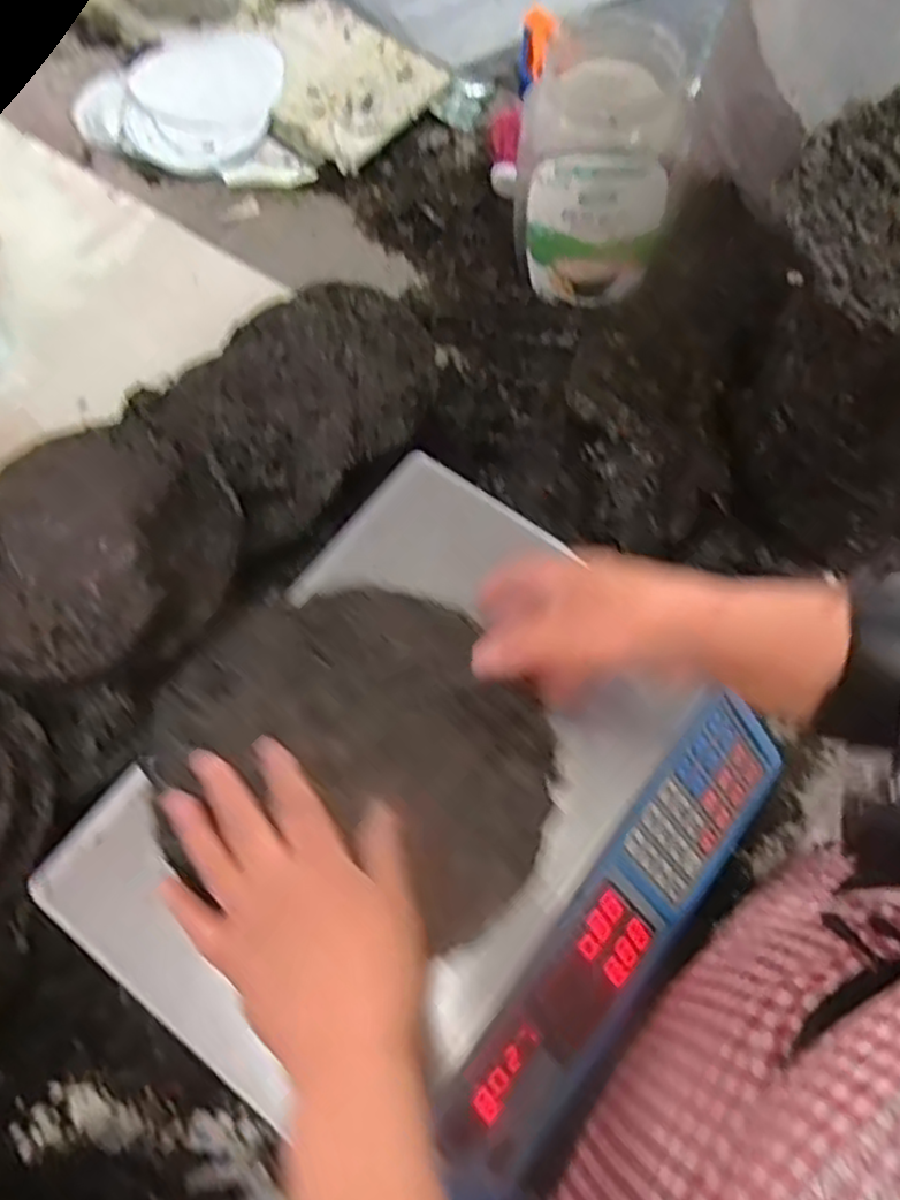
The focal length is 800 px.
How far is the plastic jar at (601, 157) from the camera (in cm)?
71.3
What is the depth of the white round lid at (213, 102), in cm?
87.2
